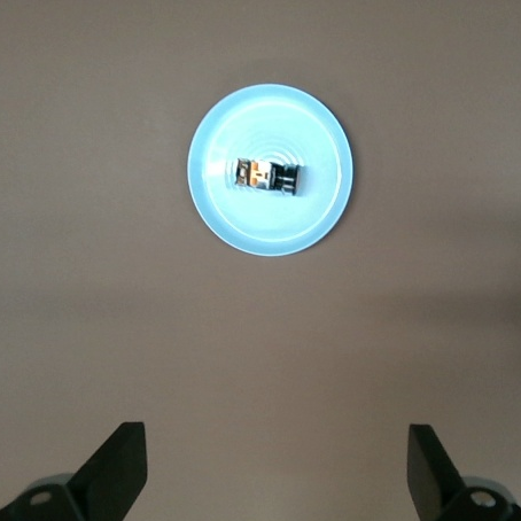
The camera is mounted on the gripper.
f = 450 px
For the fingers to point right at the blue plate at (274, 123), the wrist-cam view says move up.
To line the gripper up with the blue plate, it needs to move 1 inch left.
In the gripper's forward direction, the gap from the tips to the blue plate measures 14 inches.
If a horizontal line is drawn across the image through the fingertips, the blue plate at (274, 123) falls above it.
